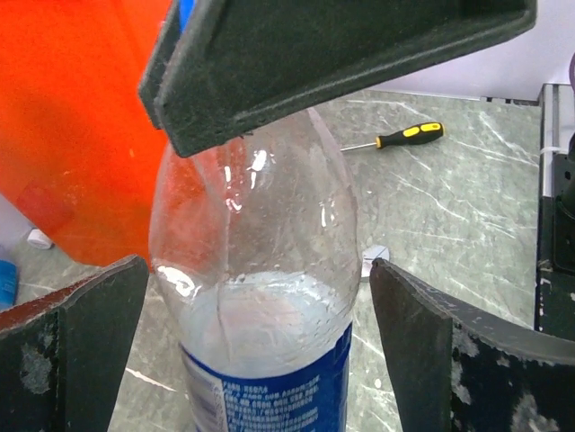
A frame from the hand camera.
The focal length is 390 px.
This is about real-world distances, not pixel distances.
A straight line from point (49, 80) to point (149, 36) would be 3.3 inches long.
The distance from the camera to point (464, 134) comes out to 24.4 inches.
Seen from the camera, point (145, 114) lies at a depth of 12.5 inches.
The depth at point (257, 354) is 4.0 inches.
